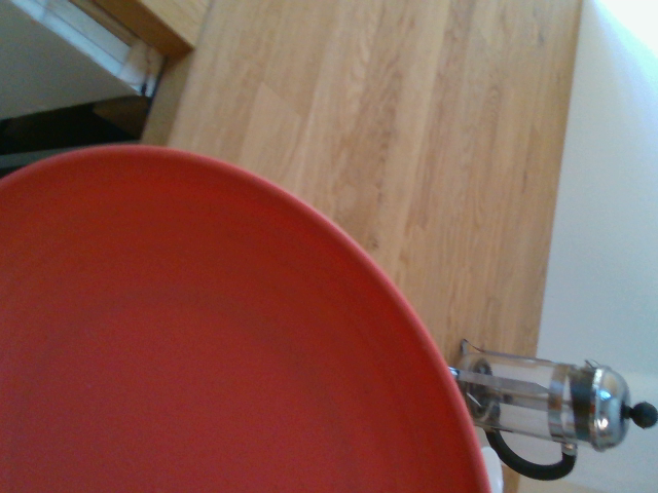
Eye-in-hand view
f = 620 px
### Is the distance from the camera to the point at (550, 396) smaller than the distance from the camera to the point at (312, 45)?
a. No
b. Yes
a

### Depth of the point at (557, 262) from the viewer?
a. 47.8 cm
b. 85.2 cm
b

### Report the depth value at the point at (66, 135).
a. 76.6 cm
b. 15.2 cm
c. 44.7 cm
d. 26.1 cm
c

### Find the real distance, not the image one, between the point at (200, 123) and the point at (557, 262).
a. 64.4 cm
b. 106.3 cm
a

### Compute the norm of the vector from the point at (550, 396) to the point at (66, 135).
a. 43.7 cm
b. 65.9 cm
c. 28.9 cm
a

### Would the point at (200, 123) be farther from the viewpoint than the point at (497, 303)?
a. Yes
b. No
b

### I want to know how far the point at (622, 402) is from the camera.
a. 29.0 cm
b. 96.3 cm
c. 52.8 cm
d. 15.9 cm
c

